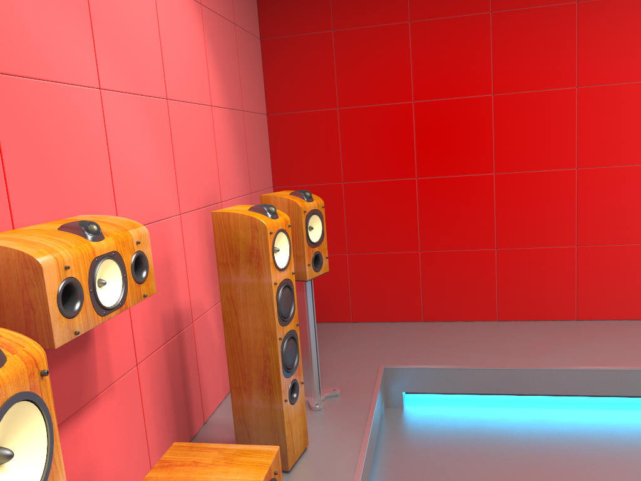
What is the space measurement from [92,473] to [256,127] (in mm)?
2358

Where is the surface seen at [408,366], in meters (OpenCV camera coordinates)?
(0.50, 0.71, 3.13)

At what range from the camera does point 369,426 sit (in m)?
2.49

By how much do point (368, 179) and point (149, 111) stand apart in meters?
1.85

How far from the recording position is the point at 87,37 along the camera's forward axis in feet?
6.04

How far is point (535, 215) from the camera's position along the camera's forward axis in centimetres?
361

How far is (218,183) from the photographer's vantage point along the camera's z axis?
2922 millimetres

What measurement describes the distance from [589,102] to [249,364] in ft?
8.78

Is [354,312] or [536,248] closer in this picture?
[536,248]

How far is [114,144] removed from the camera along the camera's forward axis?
198 cm

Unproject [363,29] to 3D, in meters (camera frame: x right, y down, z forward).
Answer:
(0.28, -1.37, 3.61)

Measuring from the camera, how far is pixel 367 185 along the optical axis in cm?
378

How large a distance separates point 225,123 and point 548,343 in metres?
2.28

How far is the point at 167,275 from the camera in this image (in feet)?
7.63

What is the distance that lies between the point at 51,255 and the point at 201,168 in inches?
57.4

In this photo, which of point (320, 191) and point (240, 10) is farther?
point (320, 191)

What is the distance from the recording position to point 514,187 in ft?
11.8

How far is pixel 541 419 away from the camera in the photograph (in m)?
2.93

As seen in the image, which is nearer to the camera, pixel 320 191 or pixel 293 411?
pixel 293 411

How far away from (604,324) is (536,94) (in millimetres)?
1532

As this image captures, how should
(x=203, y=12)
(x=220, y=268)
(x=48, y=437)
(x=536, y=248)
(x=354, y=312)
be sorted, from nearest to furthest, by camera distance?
(x=48, y=437)
(x=220, y=268)
(x=203, y=12)
(x=536, y=248)
(x=354, y=312)

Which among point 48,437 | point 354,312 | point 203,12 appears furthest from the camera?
point 354,312

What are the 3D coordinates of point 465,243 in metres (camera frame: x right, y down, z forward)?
(0.97, 0.02, 3.73)
